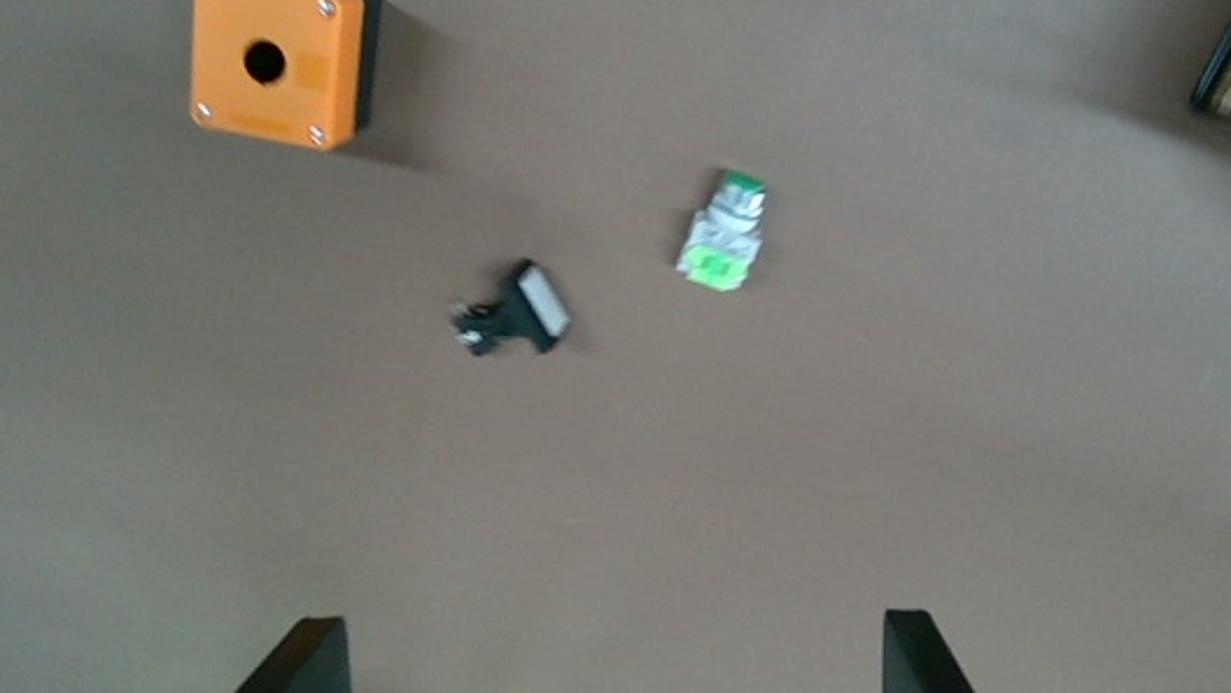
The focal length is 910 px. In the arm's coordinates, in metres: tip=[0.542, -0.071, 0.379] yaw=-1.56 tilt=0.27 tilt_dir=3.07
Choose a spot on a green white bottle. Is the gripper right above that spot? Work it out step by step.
Green white bottle: at (721, 234)
Where the gripper would land: (673, 167)
Gap right in the picture ≈ 0.028 m
Gap up in the picture ≈ -0.034 m
Picture right, in the arm's axes = (cos(yaw), sin(yaw)) = (cos(-1.56), sin(-1.56)) = (0.011, -1.000)
Picture up, in the arm's axes = (-sin(yaw), cos(yaw)) = (1.000, 0.011)
Move = gap right × picture right + gap up × picture up = 0.028 × (0.011, -1.000) + (-0.034) × (1.000, 0.011) = (-0.034, -0.028) m
Target = tip + move = (0.542, -0.071) + (-0.034, -0.028) = (0.508, -0.099) m
Length of the move = √((-0.034)² + (-0.028)²) = 0.044 m
Lined up (within 0.02 m)? 0.044 ≥ 0.02, so no
